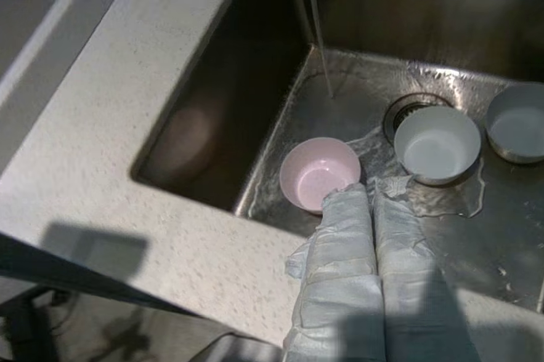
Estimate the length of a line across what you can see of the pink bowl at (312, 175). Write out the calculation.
Physical span ≈ 12.4 cm
Opposite edges: (286, 198), (348, 145)
Apparent span = √((348 - 286)² + (198 - 145)²) = 82 px
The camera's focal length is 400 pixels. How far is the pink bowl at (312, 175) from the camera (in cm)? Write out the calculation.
Depth = focal length · physical span / apparent span = 400 · 12.4 / 82 = 60.5 cm
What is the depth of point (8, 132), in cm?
44.0
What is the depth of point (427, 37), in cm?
61.3
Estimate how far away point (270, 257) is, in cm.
35.1
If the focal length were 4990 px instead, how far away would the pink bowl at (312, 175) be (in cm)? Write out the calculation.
Depth = focal length · physical span / apparent span = 4990 · 12.4 / 82 = 754.6 cm
